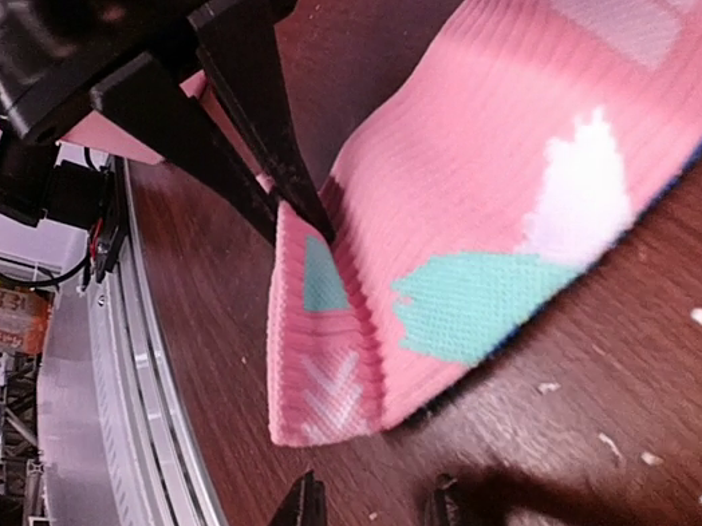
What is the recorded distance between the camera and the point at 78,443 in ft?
1.207

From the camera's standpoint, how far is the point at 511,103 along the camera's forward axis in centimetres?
10.2

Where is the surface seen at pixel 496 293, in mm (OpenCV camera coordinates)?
(31, 7, 95)

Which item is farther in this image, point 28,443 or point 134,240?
point 28,443

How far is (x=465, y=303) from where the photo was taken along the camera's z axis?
0.100 m

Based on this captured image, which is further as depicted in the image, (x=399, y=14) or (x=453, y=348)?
(x=399, y=14)

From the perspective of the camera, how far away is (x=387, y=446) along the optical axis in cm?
11.5

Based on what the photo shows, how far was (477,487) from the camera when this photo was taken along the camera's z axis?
9.3cm

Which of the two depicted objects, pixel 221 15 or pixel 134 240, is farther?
pixel 134 240

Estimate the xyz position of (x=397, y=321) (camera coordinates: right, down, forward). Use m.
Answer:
(0.012, 0.015, 0.114)

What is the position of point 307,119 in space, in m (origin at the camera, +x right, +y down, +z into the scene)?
(-0.018, -0.059, 0.182)

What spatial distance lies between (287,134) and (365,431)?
0.080 m

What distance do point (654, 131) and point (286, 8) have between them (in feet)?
0.401

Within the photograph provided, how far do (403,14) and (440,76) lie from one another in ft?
0.172

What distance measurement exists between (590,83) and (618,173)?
0.91 inches

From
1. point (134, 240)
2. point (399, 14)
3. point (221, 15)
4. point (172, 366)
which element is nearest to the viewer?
point (221, 15)

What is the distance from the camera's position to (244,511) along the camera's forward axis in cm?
15.5

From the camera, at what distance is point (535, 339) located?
3.64 inches

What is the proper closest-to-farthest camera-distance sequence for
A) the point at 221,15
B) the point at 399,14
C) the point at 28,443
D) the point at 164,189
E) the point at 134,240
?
the point at 221,15 → the point at 399,14 → the point at 164,189 → the point at 134,240 → the point at 28,443

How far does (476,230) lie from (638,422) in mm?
56

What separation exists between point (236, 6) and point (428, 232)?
74mm

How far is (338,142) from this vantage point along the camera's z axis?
16.3cm

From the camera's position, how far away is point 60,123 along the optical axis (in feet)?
0.321
